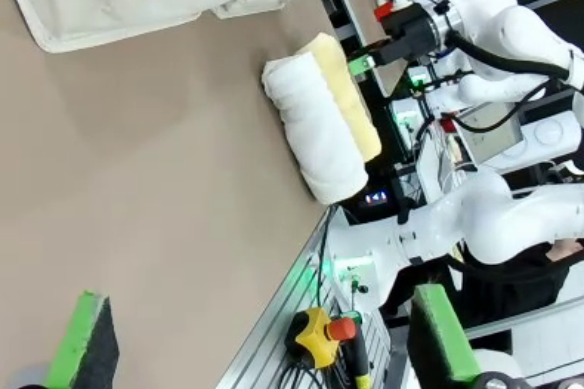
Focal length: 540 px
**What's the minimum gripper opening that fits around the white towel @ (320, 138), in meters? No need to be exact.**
0.08 m

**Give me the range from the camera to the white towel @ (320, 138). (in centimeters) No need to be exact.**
71 cm

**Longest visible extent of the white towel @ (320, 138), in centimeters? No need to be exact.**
20 cm

